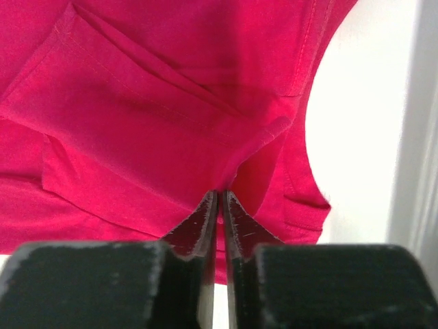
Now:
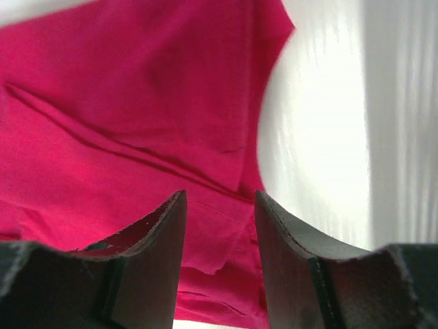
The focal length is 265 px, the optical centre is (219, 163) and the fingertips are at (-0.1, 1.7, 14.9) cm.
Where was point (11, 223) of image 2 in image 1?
[33, 162]
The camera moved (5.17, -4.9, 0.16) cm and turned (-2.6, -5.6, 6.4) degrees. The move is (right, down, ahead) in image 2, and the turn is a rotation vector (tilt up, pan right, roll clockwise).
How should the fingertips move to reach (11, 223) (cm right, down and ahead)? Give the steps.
Same point in image 1: (33, 162)
Lens distortion: small
Corrected for the turn = (33, 162) rotated by (2.6, 5.6, -6.4) degrees = (70, 169)
Shift in x = 70 - 11 = 59 px
Pixels from centre = 70 - 219 = -149 px
Depth = (focal length × move right - pixels from centre × move ahead) / shift = (265 × 5.17 - (-149) × 0.16) / 59 = (1370.05 - (-23.84)) / 59 = 1393.89 / 59 = 23.6 cm
Right of the camera ≈ -18.7 cm
Down from the camera ≈ 5.4 cm
Offset = (right, down, depth) - fingertips = (-18.7, 5.4, 23.6) - (-0.1, 1.7, 14.9) = (-18.6, 3.7, 8.7) cm
Is that point where the fingertips would close? no
